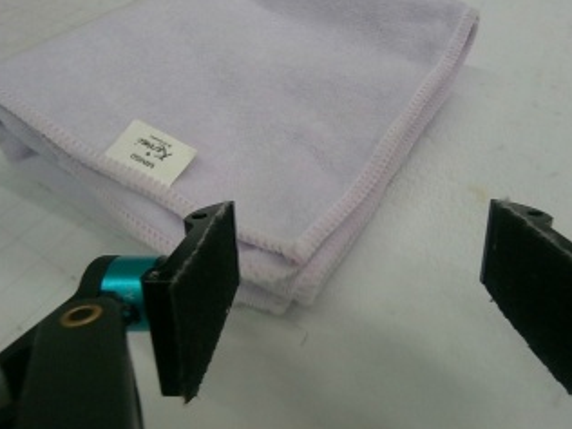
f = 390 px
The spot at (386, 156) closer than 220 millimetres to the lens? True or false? True.
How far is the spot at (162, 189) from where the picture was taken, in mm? 138 millimetres.
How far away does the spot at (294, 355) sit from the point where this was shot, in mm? 132 millimetres.
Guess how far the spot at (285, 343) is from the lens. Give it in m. 0.135 metres.
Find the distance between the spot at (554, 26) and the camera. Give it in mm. 242 millimetres.
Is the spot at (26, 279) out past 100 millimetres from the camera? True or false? True.
